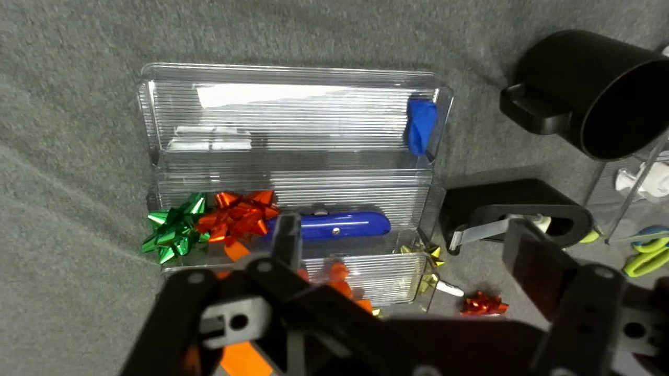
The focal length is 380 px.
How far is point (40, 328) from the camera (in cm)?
43.8
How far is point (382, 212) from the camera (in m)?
0.382
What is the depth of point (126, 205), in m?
0.369
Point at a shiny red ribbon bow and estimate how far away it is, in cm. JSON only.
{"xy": [237, 214], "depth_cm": 31.2}
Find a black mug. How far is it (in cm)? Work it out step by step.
Position in the image: (569, 84)
Opposite edges: (573, 146), (607, 37)
Span in the image = sqrt((607 - 573)**2 + (146 - 37)**2) = 114 px
True span ~ 9.3 cm
Depth = focal length * true span / span in the image = 380 * 9.3 / 114 = 31.0 cm
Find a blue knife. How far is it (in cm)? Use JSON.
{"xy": [345, 225], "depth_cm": 36.0}
